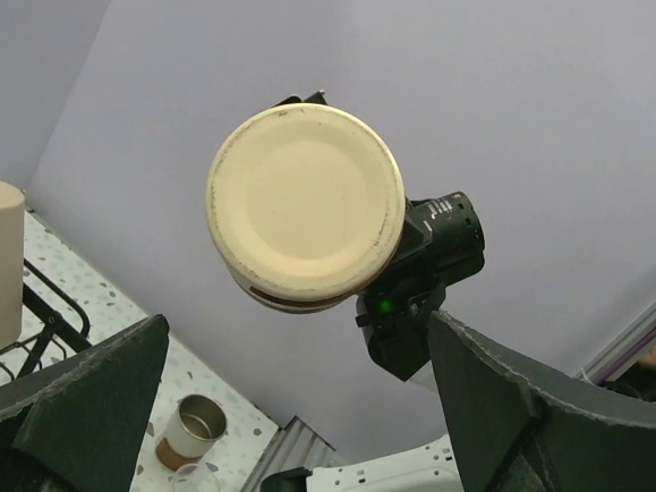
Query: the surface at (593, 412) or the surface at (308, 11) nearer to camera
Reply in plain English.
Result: Between the surface at (308, 11) and the surface at (593, 412), the nearer to the camera turns out to be the surface at (593, 412).
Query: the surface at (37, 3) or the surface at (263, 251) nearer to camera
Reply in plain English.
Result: Between the surface at (263, 251) and the surface at (37, 3), the nearer to the camera turns out to be the surface at (263, 251).
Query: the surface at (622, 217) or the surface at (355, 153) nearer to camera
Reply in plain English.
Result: Between the surface at (355, 153) and the surface at (622, 217), the nearer to the camera turns out to be the surface at (355, 153).
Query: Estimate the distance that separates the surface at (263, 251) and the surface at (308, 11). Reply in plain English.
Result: From the surface at (263, 251) to the surface at (308, 11) it is 675 mm.
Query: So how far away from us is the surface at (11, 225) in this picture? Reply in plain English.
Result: The surface at (11, 225) sits 328 mm from the camera.
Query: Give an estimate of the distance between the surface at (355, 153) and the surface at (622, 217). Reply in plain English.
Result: The direct distance between the surface at (355, 153) and the surface at (622, 217) works out to 639 mm.
